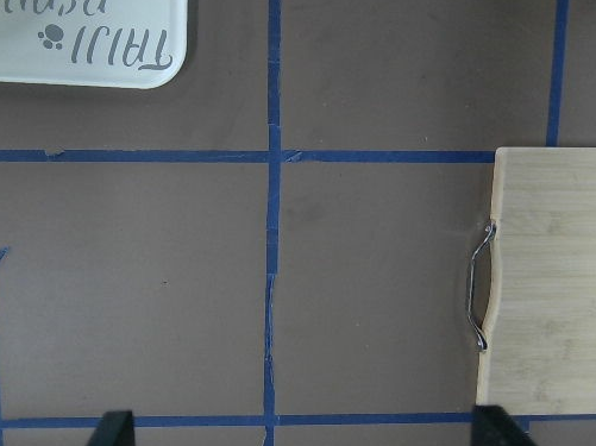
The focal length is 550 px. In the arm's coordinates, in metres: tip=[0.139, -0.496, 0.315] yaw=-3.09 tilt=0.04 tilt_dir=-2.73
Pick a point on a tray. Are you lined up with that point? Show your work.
Tray: at (87, 12)
Spot straight below the gripper: (259, 253)
Error right in the picture ≈ -0.132 m
Error up in the picture ≈ 0.199 m
Picture right, in the arm's axes = (cos(yaw), sin(yaw)) = (cos(-3.09), sin(-3.09)) = (-0.999, -0.052)
Picture up, in the arm's axes = (-sin(yaw), cos(yaw)) = (0.052, -0.999)
Move = error right * picture right + error up * picture up = -0.132 * (-0.999, -0.052) + 0.199 * (0.052, -0.999) = (0.142, -0.192) m
Goal = tip + move = (0.139, -0.496) + (0.142, -0.192) = (0.281, -0.688) m
Length of the move = sqrt(0.142^2 + (-0.192)^2) = 0.239 m
Lined up (within 0.02 m)? 0.239 >= 0.02, so no
